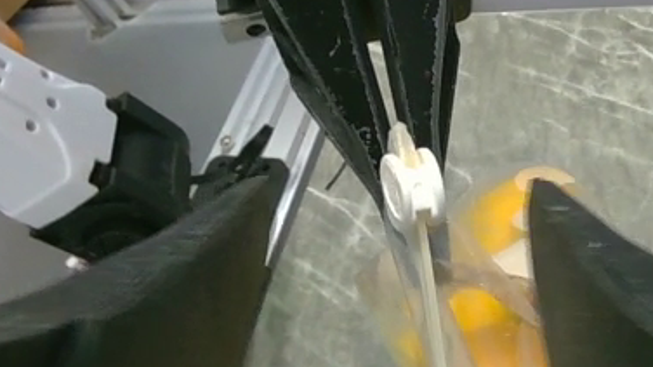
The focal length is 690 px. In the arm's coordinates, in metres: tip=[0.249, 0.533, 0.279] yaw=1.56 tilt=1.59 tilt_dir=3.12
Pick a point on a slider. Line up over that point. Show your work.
Slider: pixel (412, 188)
Spot straight below the gripper: (401, 204)
Gap right in the picture: about 0.003 m
Gap up in the picture: about 0.003 m
Picture right, in the arm's axes = (cos(yaw), sin(yaw)) = (cos(1.56), sin(1.56)) = (0.011, 1.000)
Picture up, in the arm's axes = (-sin(yaw), cos(yaw)) = (-1.000, 0.011)
Move = gap right * picture right + gap up * picture up = 0.003 * (0.011, 1.000) + 0.003 * (-1.000, 0.011) = (-0.003, 0.003) m
Goal = tip + move = (0.249, 0.533) + (-0.003, 0.003) = (0.246, 0.536) m
Distance to move = sqrt((-0.003)^2 + 0.003^2) = 0.004 m
Already lined up (within 0.02 m)? 0.004 < 0.02, so yes
